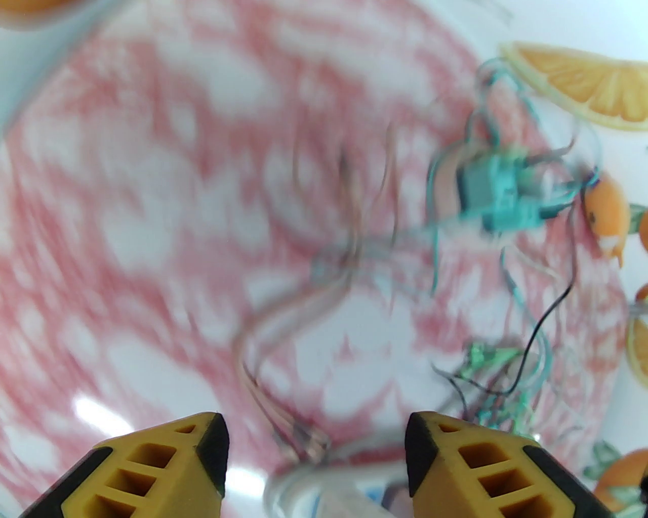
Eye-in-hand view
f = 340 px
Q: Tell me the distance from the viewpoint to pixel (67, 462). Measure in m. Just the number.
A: 0.153
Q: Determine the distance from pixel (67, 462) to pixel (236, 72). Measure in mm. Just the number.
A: 311
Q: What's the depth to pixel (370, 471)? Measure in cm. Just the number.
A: 24.5
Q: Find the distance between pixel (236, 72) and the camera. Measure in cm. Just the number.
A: 22.0
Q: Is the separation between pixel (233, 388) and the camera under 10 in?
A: Yes.
